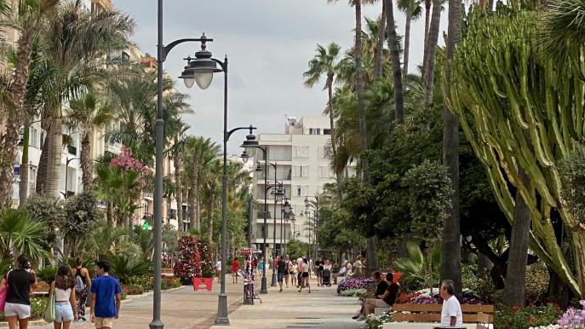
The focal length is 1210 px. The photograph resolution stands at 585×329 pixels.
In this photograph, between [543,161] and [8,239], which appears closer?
[543,161]

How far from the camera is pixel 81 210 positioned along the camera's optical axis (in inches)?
1787

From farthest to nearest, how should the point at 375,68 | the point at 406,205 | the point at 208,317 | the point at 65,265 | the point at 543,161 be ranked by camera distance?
1. the point at 375,68
2. the point at 208,317
3. the point at 406,205
4. the point at 543,161
5. the point at 65,265

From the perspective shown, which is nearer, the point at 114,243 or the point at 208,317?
the point at 208,317

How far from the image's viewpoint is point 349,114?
59.4 m

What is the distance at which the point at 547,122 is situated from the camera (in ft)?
85.0

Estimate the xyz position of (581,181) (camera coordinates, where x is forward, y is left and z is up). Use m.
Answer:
(22.35, -5.15, -0.30)

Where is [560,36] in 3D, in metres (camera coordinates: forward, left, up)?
(20.62, -4.46, 2.15)

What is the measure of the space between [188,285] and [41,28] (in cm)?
3063

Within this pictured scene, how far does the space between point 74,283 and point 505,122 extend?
31.9 ft

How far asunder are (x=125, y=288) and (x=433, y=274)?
18591 millimetres

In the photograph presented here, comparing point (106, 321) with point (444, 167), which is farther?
point (444, 167)

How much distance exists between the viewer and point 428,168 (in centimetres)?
2906

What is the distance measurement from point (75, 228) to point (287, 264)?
3643 centimetres

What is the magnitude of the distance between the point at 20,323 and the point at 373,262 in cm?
3169

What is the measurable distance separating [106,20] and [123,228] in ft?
45.7

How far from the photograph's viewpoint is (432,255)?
109ft

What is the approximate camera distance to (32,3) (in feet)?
110

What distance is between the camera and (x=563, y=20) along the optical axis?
2053 cm

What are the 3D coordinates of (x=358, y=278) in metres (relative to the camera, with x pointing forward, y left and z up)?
(55.22, -2.94, -5.08)

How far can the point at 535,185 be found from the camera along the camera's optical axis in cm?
2617

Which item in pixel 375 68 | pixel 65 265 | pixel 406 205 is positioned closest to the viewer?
pixel 65 265

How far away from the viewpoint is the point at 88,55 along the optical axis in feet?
143
